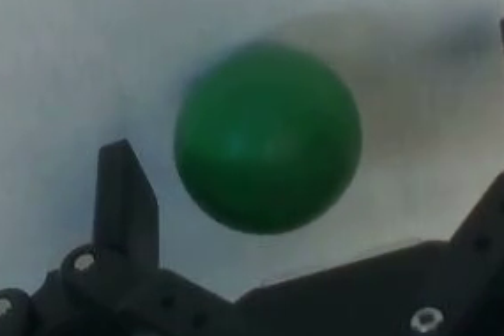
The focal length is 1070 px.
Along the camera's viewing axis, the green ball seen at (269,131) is 23.1 centimeters out.
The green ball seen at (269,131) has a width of 4.2 centimeters.
